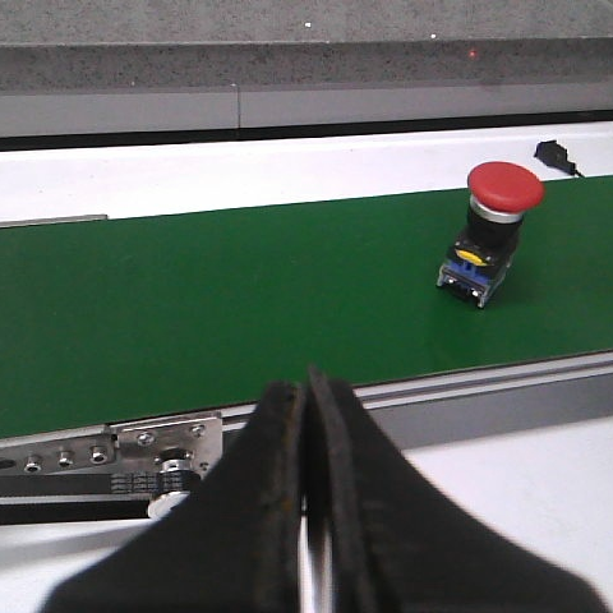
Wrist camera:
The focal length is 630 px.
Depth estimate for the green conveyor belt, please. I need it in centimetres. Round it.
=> 34
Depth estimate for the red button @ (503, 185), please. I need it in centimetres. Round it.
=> 32
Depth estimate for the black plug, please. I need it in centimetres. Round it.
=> 60
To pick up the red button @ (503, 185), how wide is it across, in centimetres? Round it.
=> 4
